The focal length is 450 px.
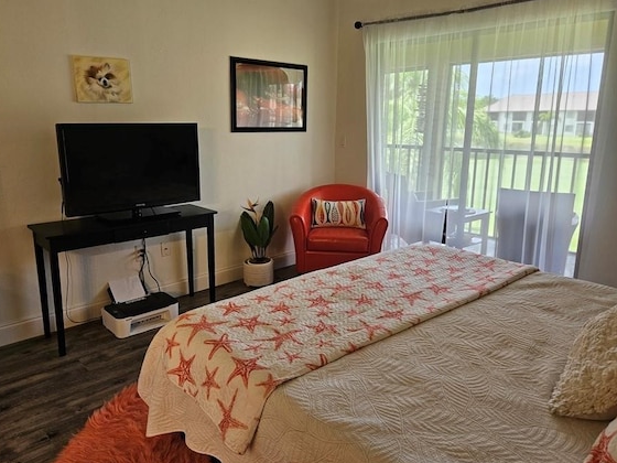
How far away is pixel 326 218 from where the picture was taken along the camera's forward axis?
13.5 ft

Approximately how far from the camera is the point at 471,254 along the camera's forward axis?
2.75 metres

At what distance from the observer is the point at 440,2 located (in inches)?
149

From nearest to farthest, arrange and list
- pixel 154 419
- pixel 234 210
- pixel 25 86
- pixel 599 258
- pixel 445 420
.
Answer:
1. pixel 445 420
2. pixel 154 419
3. pixel 25 86
4. pixel 599 258
5. pixel 234 210

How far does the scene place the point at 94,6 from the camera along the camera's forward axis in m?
2.91

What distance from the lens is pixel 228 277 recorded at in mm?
4097

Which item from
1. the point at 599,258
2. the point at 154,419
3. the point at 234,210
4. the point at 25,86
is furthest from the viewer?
the point at 234,210

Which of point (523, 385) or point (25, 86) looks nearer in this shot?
point (523, 385)

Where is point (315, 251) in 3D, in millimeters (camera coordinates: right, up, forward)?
(58, -171, 3852)

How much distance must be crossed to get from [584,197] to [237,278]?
9.28 feet

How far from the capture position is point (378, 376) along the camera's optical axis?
4.91ft

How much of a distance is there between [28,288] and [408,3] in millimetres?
3760

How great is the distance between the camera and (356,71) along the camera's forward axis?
4.42 m

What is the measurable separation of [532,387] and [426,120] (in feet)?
9.51

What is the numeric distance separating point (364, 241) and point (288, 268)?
40.3 inches

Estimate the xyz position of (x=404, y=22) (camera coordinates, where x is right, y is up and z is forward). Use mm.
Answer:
(839, 1824, 3949)

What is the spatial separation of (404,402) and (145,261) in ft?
8.71

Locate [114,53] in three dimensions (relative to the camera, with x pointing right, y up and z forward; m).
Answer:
(-1.34, 1.23, 3.06)

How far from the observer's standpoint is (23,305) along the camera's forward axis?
294 cm

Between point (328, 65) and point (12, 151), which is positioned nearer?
point (12, 151)

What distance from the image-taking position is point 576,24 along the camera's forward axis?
3.10 metres

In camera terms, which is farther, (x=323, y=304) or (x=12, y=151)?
(x=12, y=151)

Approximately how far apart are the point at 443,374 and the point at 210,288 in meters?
2.36
